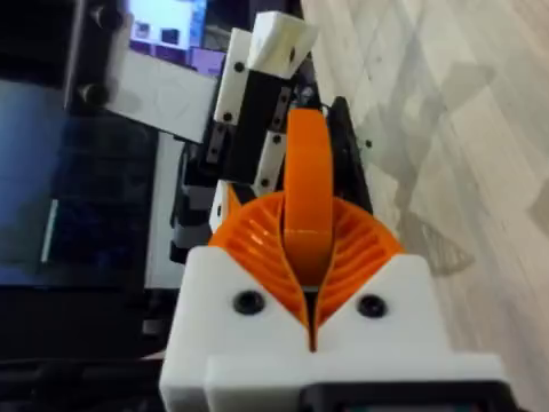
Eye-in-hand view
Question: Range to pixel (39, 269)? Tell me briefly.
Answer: Seen from the camera, pixel (39, 269) lies at a depth of 2820 mm.

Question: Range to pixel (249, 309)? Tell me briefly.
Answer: Seen from the camera, pixel (249, 309) lies at a depth of 135 mm.

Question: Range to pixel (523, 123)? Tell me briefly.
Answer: Seen from the camera, pixel (523, 123) lies at a depth of 281 mm.

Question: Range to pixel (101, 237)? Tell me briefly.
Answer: Seen from the camera, pixel (101, 237) lies at a depth of 2983 mm.

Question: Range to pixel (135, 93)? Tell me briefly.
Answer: Seen from the camera, pixel (135, 93) lies at a depth of 365 mm.

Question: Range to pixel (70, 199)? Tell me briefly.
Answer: Seen from the camera, pixel (70, 199) lies at a depth of 3003 mm.

